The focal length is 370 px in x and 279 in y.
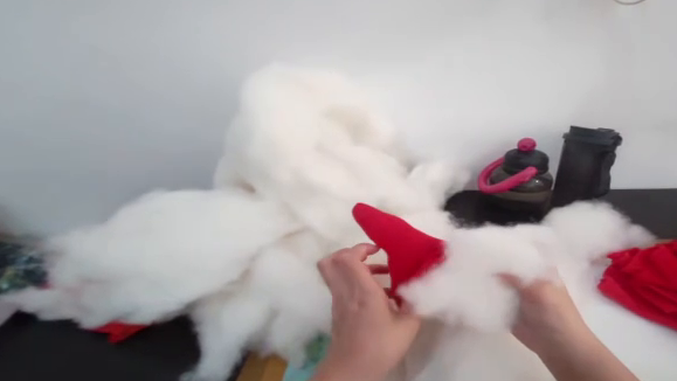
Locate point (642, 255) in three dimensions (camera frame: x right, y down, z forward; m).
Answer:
(0.356, 0.105, 0.365)

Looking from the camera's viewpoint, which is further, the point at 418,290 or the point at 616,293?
the point at 616,293

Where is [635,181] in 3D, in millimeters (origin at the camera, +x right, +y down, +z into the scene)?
(555, -23, 584)

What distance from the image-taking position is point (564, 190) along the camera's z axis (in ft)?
1.90

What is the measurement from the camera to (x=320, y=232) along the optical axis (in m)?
0.44

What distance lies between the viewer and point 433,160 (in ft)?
2.12

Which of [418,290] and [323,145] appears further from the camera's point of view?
[323,145]

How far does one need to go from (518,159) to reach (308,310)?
0.44 metres

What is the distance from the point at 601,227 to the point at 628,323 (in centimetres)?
15.5

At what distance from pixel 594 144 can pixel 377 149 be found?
337 mm

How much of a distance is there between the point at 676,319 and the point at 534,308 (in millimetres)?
219

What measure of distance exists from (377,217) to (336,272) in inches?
2.71

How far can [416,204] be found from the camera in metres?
0.44

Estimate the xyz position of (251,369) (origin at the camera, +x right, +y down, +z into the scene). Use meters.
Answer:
(-0.079, 0.228, 0.388)

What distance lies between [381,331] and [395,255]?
0.261 feet

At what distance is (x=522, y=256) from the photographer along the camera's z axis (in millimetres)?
271

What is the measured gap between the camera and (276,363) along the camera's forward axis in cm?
39.1

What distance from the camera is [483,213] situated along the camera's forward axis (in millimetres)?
669

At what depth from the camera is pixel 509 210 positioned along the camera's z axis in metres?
0.66

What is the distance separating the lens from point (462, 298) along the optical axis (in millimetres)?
275

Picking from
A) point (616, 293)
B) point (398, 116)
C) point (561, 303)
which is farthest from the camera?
point (398, 116)

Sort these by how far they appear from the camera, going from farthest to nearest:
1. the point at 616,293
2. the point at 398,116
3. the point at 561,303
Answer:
the point at 398,116, the point at 616,293, the point at 561,303
